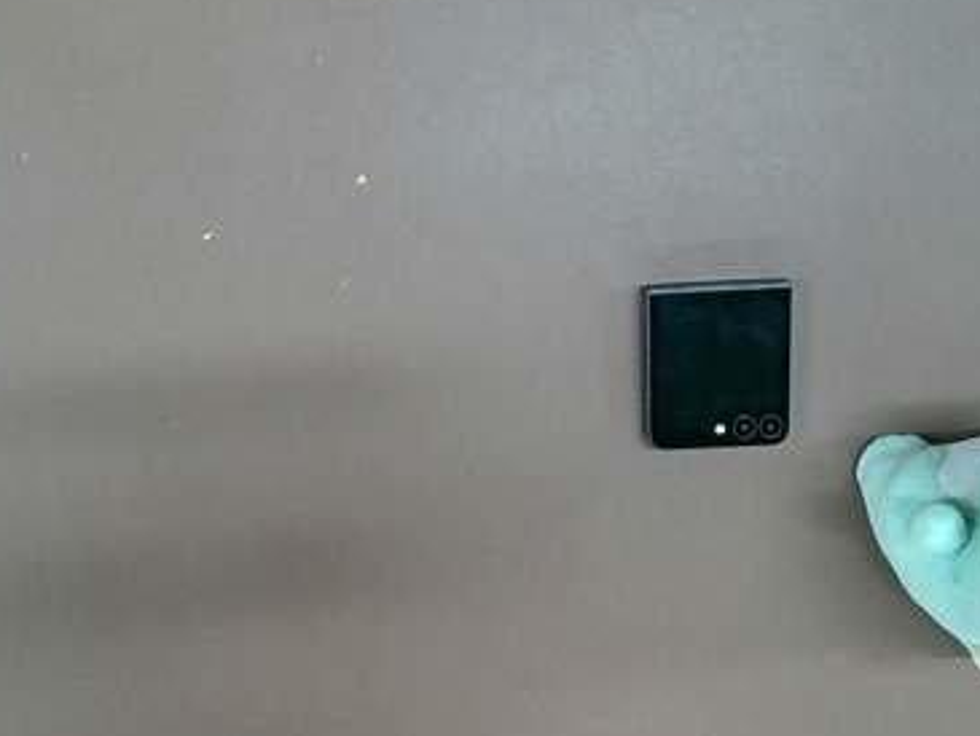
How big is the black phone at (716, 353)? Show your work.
Real size ≈ 8.3 cm
Opposite edges: (716, 280), (716, 444)
Size in pixels = 444 − 280 = 164 px
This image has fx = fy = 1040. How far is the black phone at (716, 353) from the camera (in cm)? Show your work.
Distance from the camera = focal length × real size ÷ size in pixels = 1040 × 8.3 ÷ 164 = 52.6 cm
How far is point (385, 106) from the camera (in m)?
0.509
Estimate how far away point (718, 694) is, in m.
0.569
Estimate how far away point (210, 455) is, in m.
0.546
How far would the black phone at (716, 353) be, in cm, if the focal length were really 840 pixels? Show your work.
Distance from the camera = focal length × real size ÷ size in pixels = 840 × 8.3 ÷ 164 = 42.5 cm
